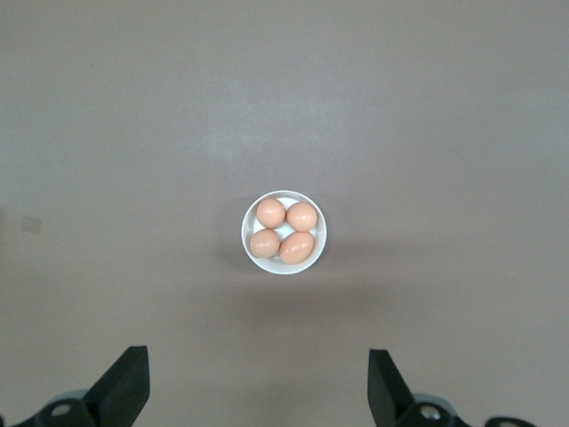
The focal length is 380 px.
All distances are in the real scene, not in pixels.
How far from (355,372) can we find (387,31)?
1.702ft

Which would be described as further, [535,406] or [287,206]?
[535,406]

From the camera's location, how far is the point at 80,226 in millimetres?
574

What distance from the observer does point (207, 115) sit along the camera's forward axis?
1.819 feet

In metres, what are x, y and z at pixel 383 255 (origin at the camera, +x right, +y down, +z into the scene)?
(0.151, 0.064, 0.570)

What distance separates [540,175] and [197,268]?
537mm

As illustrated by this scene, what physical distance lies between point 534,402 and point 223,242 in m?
0.555

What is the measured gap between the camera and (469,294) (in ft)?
1.878

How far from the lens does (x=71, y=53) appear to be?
54.9cm

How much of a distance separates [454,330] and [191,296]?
1.361 feet

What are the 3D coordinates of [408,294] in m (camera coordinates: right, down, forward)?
(0.191, 0.125, 0.574)

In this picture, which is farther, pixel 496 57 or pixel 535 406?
pixel 535 406

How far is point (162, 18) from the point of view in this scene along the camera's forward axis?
21.35 inches

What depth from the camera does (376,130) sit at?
21.76 inches

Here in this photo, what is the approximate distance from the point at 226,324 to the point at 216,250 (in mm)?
118

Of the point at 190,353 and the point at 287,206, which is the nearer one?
the point at 287,206

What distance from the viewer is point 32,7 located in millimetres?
544

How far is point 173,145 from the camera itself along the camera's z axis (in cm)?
56.0

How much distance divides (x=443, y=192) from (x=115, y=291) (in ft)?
1.731

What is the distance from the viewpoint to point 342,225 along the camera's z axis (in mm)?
567

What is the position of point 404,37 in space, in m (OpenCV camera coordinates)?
(0.173, -0.254, 0.539)
